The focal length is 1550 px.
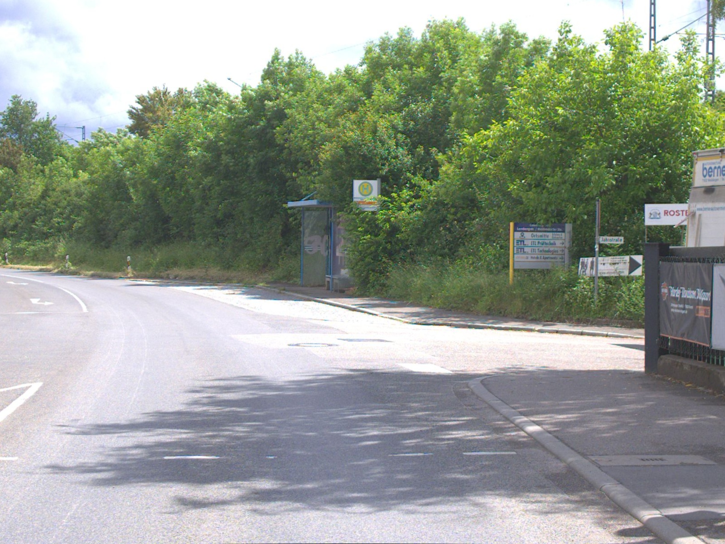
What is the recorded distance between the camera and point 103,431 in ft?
41.3

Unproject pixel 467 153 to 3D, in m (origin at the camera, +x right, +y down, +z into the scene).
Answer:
(3.09, -3.45, 45.76)

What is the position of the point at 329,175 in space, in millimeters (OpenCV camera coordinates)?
(-1228, -3525, 57201)

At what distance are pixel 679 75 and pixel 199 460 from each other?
91.6ft

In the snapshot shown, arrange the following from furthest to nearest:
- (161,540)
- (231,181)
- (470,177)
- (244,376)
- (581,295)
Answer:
(231,181) → (470,177) → (581,295) → (244,376) → (161,540)

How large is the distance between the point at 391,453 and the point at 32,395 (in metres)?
5.61

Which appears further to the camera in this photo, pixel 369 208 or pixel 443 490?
pixel 369 208

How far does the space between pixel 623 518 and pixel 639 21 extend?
29.6m

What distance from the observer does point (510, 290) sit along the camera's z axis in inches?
1410

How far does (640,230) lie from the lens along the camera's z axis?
116 feet

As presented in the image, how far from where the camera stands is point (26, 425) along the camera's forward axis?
12851 mm

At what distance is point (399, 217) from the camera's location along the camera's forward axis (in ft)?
148

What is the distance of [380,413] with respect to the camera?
13739 mm

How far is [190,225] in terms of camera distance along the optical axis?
256 ft

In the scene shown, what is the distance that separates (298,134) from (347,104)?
350 centimetres

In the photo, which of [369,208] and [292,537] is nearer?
[292,537]

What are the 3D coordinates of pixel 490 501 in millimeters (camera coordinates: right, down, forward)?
(754, 1336, 9141)

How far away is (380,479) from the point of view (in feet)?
32.9

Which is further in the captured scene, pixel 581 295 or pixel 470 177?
pixel 470 177

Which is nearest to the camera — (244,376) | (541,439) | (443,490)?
(443,490)

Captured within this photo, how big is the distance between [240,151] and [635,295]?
104 feet

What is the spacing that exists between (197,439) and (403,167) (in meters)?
34.4

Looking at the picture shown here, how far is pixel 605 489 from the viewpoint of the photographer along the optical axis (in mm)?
9455
